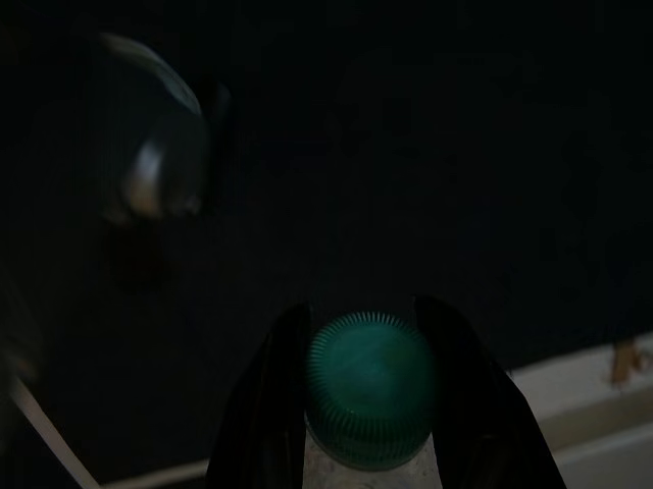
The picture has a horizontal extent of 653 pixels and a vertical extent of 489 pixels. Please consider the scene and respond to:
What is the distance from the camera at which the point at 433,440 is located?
0.288 ft

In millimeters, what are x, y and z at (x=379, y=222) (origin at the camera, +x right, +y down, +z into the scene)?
(66, -26, 563)

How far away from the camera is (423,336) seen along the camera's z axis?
0.292ft

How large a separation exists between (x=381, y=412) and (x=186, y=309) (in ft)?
1.760

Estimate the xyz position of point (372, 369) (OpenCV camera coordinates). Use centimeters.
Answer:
(0.8, 2.5, 8.0)

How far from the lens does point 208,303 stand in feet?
1.863

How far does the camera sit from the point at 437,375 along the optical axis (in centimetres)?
8.2

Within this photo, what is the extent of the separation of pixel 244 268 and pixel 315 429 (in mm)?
495

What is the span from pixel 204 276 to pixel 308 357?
19.60 inches

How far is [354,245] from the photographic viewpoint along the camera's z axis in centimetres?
56.8

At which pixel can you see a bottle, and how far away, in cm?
(372, 387), 7.8 cm

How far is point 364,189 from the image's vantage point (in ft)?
1.805

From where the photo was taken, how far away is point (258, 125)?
0.494 metres

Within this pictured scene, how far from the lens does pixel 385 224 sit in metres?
0.565
